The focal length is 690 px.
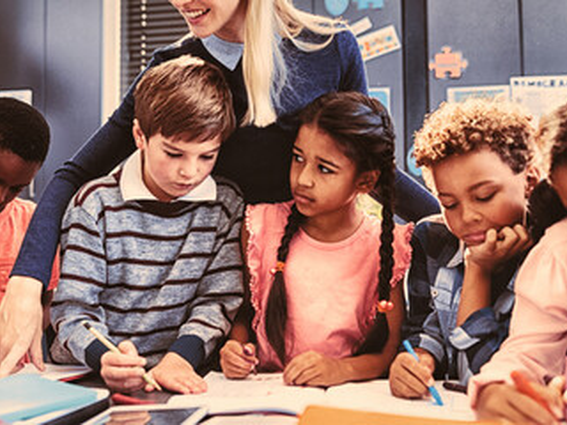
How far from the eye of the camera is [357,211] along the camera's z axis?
3.94 feet

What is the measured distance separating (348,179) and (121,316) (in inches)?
16.9

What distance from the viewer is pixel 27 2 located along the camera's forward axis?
123 inches

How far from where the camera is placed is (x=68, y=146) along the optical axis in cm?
311

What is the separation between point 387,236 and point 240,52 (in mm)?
404

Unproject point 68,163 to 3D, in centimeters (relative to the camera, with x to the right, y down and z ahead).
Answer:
(-38, -9, 121)

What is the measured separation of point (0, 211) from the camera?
1492mm

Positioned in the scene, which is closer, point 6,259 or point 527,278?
point 527,278

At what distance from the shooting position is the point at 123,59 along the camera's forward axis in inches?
128

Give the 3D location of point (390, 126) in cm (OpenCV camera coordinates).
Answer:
(18, -14, 116)

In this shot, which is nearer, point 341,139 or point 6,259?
point 341,139

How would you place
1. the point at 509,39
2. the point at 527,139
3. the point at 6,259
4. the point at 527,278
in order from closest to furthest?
the point at 527,278 < the point at 527,139 < the point at 6,259 < the point at 509,39

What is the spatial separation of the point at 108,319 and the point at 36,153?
0.50m

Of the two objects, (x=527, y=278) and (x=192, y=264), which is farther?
(x=192, y=264)

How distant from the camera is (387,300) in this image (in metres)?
1.07

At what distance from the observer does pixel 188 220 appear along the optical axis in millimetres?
1178

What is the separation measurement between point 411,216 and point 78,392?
68 centimetres

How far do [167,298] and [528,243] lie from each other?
0.56m

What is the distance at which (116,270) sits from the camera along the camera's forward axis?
3.69ft

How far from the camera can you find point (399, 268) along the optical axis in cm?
110

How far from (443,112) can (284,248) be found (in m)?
0.33

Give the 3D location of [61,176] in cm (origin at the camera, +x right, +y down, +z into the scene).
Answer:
(-39, -6, 119)

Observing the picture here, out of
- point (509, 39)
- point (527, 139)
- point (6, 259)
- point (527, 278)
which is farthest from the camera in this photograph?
point (509, 39)
